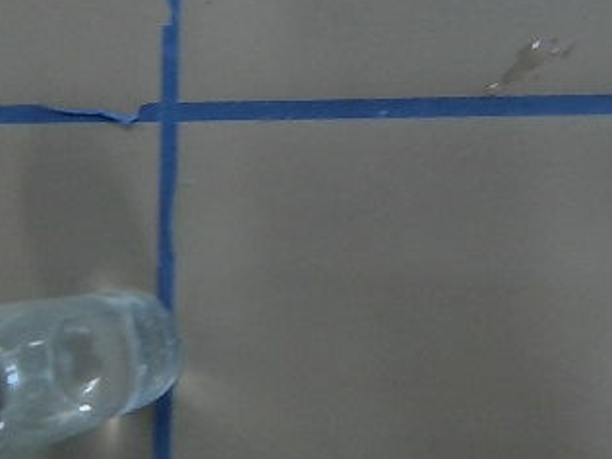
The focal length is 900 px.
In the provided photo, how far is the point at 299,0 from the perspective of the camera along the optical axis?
1.477ft

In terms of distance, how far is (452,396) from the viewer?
436 mm

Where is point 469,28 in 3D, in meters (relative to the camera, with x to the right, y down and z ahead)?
(0.080, -0.099, 0.429)

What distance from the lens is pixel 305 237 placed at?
1.497ft

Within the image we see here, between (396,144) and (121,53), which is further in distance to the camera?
(121,53)

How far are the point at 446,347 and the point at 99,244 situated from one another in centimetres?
18.5

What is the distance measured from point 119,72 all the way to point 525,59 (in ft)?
0.684

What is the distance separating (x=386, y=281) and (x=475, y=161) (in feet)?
0.243

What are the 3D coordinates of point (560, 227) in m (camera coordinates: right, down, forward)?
(0.122, -0.001, 0.422)

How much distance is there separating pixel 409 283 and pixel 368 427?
0.238 ft

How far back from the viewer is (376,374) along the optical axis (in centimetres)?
44.6

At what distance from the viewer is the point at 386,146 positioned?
17.41 inches

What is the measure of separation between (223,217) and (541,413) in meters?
0.185

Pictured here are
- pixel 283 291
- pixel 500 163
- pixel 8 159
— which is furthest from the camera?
pixel 8 159

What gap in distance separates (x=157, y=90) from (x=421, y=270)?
6.42 inches

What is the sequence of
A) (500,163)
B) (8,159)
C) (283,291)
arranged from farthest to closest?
(8,159) → (283,291) → (500,163)

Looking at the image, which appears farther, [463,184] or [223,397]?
[223,397]

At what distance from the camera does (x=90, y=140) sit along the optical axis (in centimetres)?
47.6

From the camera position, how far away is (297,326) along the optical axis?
456 millimetres

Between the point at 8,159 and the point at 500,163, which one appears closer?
the point at 500,163

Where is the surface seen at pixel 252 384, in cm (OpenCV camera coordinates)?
(-2.6, 7.7, 46.1)

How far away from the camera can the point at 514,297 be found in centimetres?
42.8

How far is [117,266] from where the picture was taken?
47.1 centimetres
